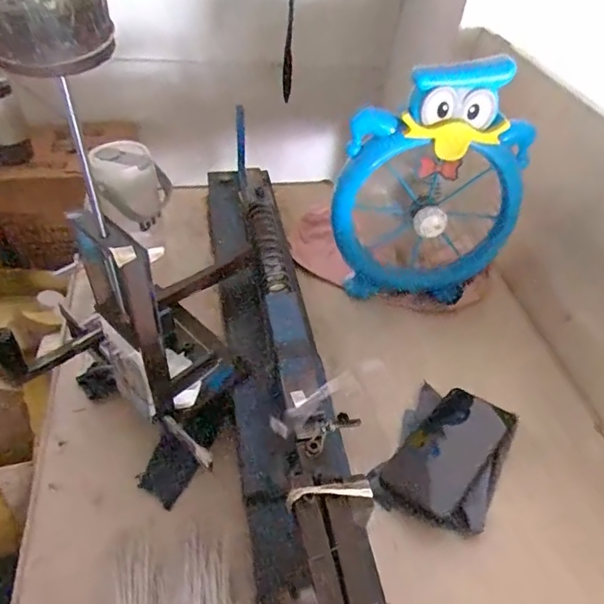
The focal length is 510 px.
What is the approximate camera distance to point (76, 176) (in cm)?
101.0

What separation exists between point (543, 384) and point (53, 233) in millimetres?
989

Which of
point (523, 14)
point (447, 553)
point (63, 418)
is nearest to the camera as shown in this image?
point (447, 553)

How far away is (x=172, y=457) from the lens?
50.9 cm

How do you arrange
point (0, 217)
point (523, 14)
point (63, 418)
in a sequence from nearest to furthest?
point (63, 418) < point (523, 14) < point (0, 217)

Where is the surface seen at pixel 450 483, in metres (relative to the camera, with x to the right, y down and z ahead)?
(0.145, 0.177, 0.496)

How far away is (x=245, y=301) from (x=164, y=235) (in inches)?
7.95

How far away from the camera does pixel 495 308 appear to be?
696 mm

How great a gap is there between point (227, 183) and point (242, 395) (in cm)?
41.9

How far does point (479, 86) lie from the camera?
0.53m

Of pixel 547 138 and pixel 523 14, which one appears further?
pixel 523 14

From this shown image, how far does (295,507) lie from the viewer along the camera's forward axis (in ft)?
1.09

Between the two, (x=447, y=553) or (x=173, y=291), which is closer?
(x=447, y=553)

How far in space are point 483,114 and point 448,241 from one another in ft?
0.61

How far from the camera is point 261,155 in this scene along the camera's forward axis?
1.32 meters

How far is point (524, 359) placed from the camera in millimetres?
643

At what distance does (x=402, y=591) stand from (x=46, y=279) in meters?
0.89

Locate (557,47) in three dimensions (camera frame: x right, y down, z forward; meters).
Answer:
(0.535, -0.534, 1.071)

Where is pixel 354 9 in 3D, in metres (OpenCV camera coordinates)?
(0.097, -0.542, 0.946)

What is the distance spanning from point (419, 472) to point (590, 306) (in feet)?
0.99

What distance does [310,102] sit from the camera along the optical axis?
3.847 ft

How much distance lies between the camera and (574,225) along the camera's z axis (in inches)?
24.85

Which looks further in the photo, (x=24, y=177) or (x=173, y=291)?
(x=24, y=177)
